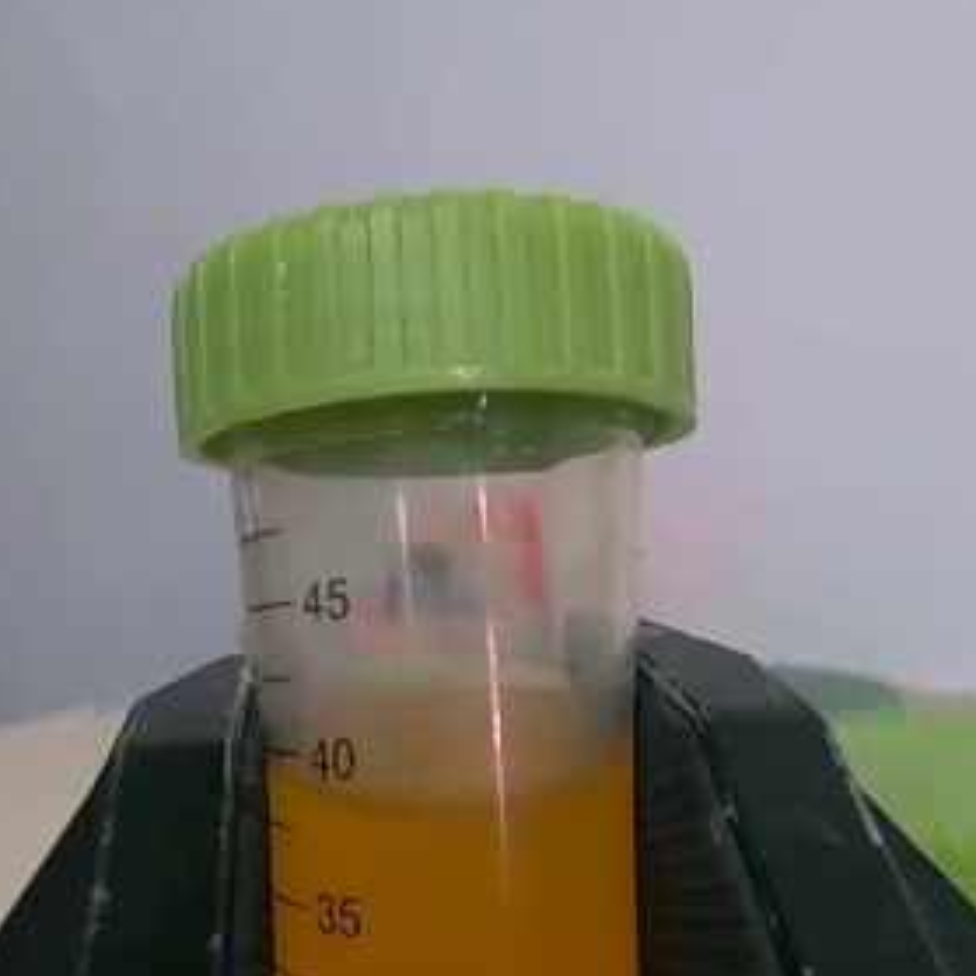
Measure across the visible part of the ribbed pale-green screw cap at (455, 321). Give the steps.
True span ≈ 3.2 cm
Edge pixels: (177, 333), (691, 312)
Span in the image = √((691 − 177)² + (333 − 312)²) = 514 px
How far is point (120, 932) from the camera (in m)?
0.066
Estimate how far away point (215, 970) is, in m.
0.063
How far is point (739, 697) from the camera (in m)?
0.080
